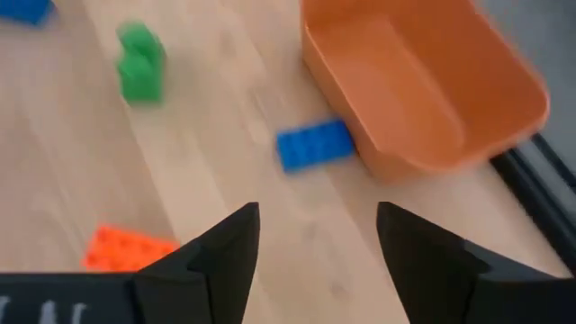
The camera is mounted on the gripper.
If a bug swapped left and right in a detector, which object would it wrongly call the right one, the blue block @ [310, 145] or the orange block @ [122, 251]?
The orange block
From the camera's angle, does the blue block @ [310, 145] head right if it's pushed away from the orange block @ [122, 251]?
Yes
